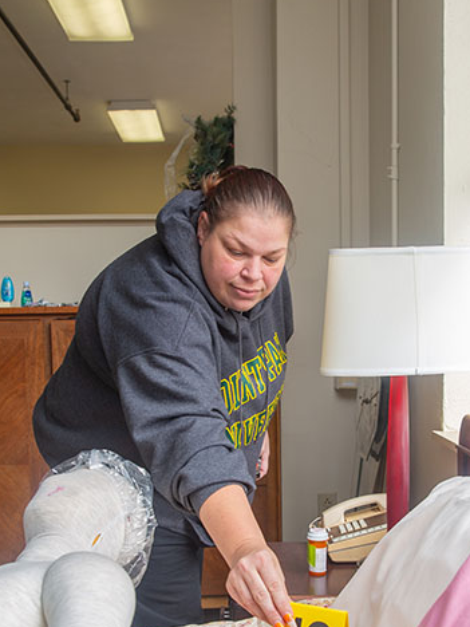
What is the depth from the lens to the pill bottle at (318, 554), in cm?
185.6
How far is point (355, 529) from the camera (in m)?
1.958
